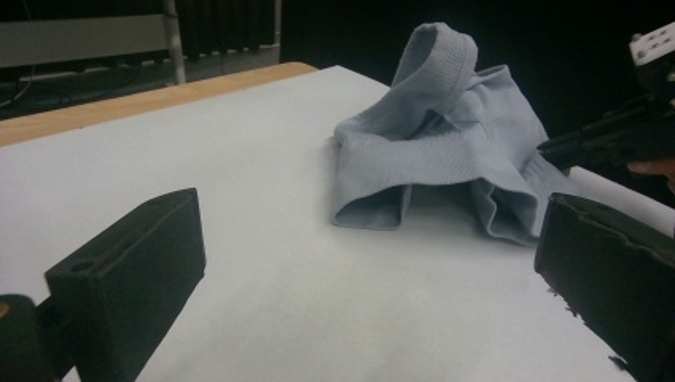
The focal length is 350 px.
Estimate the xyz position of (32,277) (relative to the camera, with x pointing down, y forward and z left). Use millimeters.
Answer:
(53, 210, 187)

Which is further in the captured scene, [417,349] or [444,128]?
[444,128]

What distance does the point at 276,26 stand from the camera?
2.49m

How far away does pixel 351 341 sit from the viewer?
20.9 cm

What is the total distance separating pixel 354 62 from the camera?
1182 millimetres

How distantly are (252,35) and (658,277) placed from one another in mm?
2654

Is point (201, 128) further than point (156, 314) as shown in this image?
Yes

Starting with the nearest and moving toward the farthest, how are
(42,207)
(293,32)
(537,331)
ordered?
(537,331), (42,207), (293,32)

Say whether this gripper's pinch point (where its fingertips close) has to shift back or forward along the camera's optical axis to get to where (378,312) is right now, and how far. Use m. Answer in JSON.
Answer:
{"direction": "forward", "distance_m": 0.116}

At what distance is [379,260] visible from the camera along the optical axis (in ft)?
0.87

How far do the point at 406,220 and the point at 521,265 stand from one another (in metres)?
0.10

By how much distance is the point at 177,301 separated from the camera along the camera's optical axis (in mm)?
77

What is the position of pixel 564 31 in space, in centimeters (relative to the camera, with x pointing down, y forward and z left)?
(-32.8, 70.0, -46.7)

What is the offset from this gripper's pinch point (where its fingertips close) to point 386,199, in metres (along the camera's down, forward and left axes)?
(0.001, 0.204, -0.035)

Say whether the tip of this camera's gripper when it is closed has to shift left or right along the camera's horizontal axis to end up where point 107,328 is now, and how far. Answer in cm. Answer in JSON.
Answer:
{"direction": "left", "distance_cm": 4.8}

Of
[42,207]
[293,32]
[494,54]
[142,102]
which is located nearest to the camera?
[42,207]

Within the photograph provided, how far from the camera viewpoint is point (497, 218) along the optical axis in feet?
1.02

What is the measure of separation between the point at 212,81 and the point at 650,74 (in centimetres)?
51.6

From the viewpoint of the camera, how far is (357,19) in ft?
3.63

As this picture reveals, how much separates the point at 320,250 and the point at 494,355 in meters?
0.13

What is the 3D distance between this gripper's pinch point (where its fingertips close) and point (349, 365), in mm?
126

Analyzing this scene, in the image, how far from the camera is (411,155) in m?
0.28

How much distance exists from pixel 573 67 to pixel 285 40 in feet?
3.46

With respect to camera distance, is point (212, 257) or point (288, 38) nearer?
point (212, 257)

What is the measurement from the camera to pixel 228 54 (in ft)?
7.73

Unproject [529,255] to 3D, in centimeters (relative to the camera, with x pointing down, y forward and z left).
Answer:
(5.5, 29.4, -16.5)
